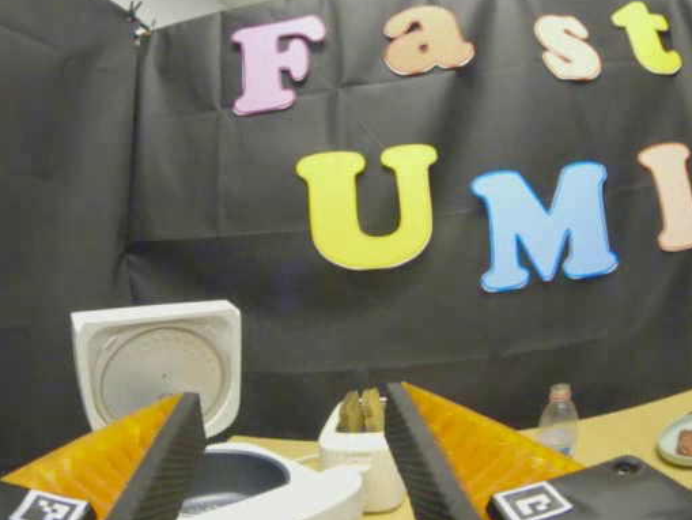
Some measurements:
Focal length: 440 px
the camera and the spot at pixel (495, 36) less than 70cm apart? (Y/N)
N
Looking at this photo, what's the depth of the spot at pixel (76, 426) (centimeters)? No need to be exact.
92cm
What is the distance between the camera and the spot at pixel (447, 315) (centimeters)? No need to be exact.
103cm
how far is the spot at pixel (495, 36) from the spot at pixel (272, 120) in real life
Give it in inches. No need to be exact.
28in
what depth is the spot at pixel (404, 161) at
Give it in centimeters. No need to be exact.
105cm
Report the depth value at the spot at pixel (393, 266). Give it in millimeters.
1051mm
